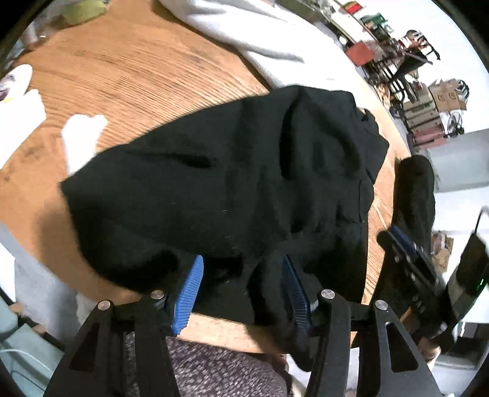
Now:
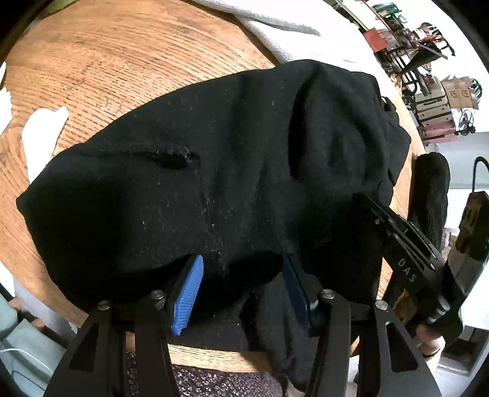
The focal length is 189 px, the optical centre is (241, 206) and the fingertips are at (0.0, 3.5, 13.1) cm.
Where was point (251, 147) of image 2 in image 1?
[252, 155]
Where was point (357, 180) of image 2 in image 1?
[338, 179]
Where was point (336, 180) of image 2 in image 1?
[319, 179]
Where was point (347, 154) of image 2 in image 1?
[328, 159]
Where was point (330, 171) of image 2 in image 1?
[315, 173]
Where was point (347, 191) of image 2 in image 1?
[330, 188]
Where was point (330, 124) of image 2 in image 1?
[313, 136]
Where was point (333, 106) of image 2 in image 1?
[315, 121]
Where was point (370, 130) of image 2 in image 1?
[347, 138]
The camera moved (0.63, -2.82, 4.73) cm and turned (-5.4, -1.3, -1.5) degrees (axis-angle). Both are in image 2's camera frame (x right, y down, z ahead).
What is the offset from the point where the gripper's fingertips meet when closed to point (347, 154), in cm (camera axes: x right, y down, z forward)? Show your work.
Match in image 1: (328, 159)
Lens distortion: too large to triangulate
Estimated depth ≈ 14.3 cm
Right of the camera ≈ 9.3 cm
Down from the camera ≈ -4.6 cm
From the fingertips = (right, down, depth) − fingertips = (9.3, -4.6, 14.3) − (0.0, 3.5, 13.1) = (9.3, -8.1, 1.2) cm
Between the fingers? no
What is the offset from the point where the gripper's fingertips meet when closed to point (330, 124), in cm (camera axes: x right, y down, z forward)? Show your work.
Match in image 1: (313, 136)
Lens distortion: too large to triangulate
Estimated depth ≈ 13.9 cm
Right of the camera ≈ 7.7 cm
Down from the camera ≈ -7.2 cm
From the fingertips = (right, down, depth) − fingertips = (7.7, -7.2, 13.9) − (0.0, 3.5, 13.1) = (7.7, -10.7, 0.8) cm
Between the fingers? no
